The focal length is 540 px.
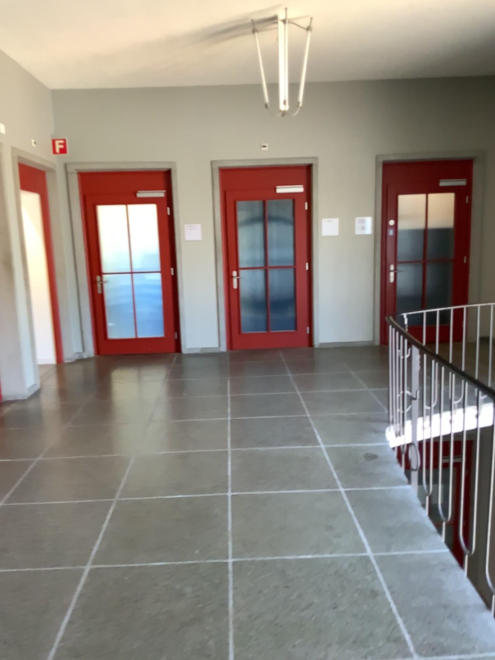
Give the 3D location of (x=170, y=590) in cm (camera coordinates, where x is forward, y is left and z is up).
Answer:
(241, 34, -119)

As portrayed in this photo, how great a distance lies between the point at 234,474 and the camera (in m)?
3.57

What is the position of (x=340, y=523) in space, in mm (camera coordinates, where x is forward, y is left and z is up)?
(2924, -506, -1082)

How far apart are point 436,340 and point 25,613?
359 centimetres

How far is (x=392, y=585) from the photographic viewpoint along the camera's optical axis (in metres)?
2.41

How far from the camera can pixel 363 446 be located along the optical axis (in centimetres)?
392

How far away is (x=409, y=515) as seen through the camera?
9.75 ft

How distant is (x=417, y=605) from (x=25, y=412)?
3.78 meters

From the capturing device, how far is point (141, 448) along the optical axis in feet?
13.2

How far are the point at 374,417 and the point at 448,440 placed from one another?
180 centimetres

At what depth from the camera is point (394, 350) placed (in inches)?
142

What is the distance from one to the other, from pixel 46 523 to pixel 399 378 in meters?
2.27

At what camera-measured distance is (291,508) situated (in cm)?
311

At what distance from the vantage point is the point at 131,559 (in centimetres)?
265

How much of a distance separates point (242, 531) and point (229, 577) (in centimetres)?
41

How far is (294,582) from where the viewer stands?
2439mm

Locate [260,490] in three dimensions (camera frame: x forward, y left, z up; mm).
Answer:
(3342, -86, -1030)
